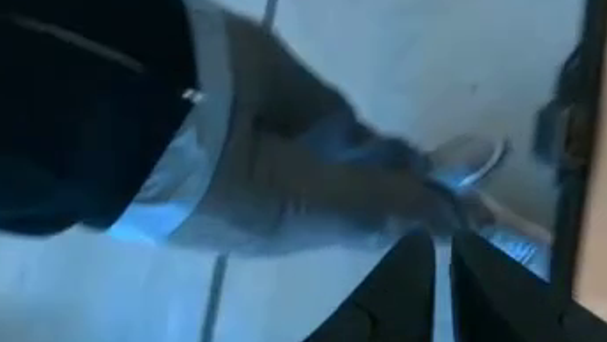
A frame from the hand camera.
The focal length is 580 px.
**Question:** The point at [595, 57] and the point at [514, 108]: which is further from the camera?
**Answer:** The point at [514, 108].

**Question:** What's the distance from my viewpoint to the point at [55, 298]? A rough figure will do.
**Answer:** 297 cm.

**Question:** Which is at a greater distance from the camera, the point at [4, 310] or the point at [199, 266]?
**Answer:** The point at [4, 310].

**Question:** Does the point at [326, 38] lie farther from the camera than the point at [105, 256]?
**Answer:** Nope.

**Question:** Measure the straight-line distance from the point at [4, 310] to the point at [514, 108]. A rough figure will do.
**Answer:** 289 cm.

